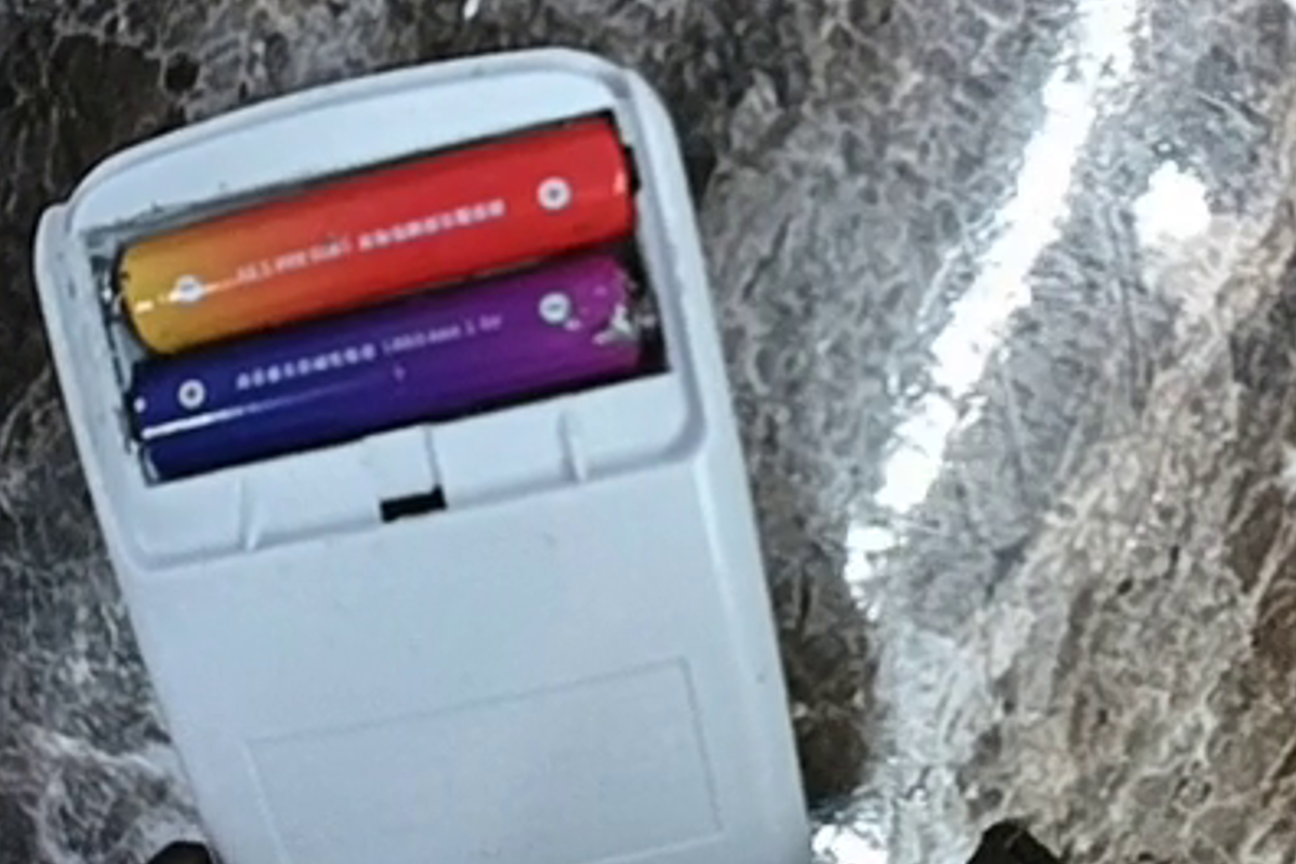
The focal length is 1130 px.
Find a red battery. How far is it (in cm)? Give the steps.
Position in the image: (450, 217)
Endpoints: (123, 300), (627, 170)
Apparent size = √((627 - 123)² + (300 - 170)²) = 520 px
True size ≈ 4.2 cm
Depth = focal length · true size / apparent size = 1130 · 4.2 / 520 = 9.1 cm
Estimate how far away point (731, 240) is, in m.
0.103
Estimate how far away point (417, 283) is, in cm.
8.9
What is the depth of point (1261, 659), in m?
0.111
